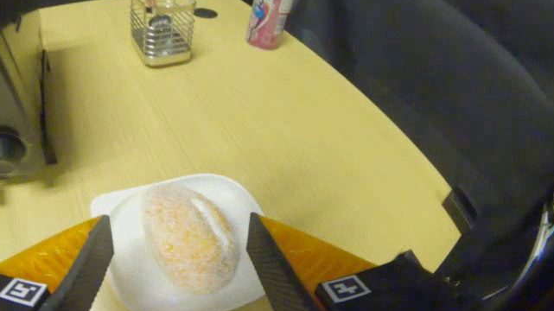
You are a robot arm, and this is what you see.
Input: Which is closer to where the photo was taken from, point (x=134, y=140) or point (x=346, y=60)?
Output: Point (x=134, y=140)
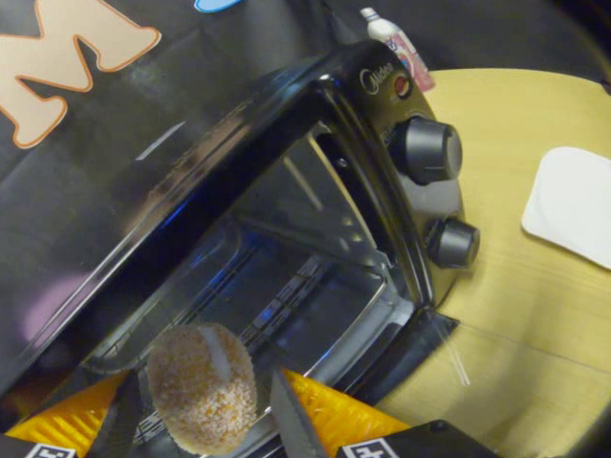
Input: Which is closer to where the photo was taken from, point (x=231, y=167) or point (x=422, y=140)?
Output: Point (x=231, y=167)
